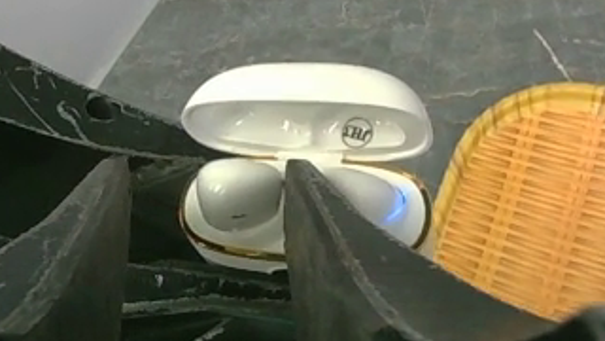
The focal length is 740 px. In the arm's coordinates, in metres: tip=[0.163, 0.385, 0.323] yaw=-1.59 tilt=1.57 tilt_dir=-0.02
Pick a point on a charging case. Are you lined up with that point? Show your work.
Charging case: pixel (348, 116)
Going straight down, the gripper lands at: (234, 201)
Error right in the image ≈ 0.027 m
Error up in the image ≈ 0.013 m
Image right, in the arm's axes = (cos(yaw), sin(yaw)) = (cos(-1.59), sin(-1.59)) = (-0.019, -1.000)
Image up, in the arm's axes = (-sin(yaw), cos(yaw)) = (1.000, -0.019)
Move = error right × image right + error up × image up = 0.027 × (-0.019, -1.000) + 0.013 × (1.000, -0.019) = (0.012, -0.027) m
Goal = tip + move = (0.163, 0.385) + (0.012, -0.027) = (0.175, 0.358) m
Distance to move = √(0.012² + (-0.027)²) = 0.030 m
Lined up (within 0.02 m)? 0.030 ≥ 0.02, so no
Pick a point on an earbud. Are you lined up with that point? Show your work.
Earbud: pixel (241, 192)
Going straight down, the gripper lands at: (234, 201)
Error right in the image ≈ 0.001 m
Error up in the image ≈ 0.002 m
Image right, in the arm's axes = (cos(yaw), sin(yaw)) = (cos(-1.59), sin(-1.59)) = (-0.019, -1.000)
Image up, in the arm's axes = (-sin(yaw), cos(yaw)) = (1.000, -0.019)
Move = error right × image right + error up × image up = 0.001 × (-0.019, -1.000) + 0.002 × (1.000, -0.019) = (0.002, -0.001) m
Goal = tip + move = (0.163, 0.385) + (0.002, -0.001) = (0.165, 0.384) m
Distance to move = √(0.002² + (-0.001)²) = 0.002 m
Lined up (within 0.02 m)? 0.002 < 0.02, so yes
